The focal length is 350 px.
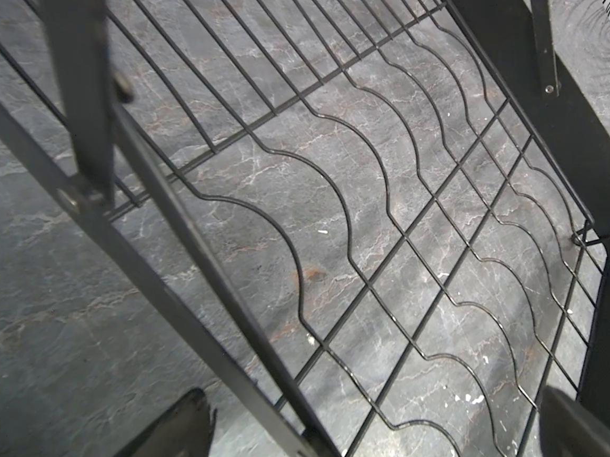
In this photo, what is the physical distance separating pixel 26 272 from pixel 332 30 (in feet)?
0.610

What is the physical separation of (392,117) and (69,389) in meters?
0.196

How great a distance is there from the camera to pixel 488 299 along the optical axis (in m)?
0.223

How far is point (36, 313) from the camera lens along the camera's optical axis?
0.491 ft

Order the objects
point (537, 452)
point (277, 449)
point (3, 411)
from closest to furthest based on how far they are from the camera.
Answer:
point (3, 411)
point (277, 449)
point (537, 452)

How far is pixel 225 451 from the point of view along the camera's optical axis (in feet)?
0.524

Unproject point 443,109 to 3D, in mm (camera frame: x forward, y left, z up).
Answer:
(237, -101, 82)

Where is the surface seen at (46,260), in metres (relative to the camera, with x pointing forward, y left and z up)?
(0.153, 0.092, -0.010)

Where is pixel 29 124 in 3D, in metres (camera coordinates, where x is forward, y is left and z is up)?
(0.159, 0.104, 0.039)

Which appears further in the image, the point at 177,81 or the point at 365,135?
the point at 365,135

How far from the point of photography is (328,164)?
197mm

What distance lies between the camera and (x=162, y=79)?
0.574 feet

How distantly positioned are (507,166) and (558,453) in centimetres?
22.0

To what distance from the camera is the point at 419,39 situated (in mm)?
243

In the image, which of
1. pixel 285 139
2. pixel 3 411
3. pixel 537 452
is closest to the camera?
pixel 3 411

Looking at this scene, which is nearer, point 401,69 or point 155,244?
point 155,244

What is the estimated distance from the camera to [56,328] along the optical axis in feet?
0.494

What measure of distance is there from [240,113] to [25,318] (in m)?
0.111

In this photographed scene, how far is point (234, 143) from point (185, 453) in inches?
4.98

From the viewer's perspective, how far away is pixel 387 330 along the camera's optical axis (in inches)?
7.59

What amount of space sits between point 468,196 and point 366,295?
0.346 ft

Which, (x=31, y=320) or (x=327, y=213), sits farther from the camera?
(x=327, y=213)

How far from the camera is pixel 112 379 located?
0.501 feet
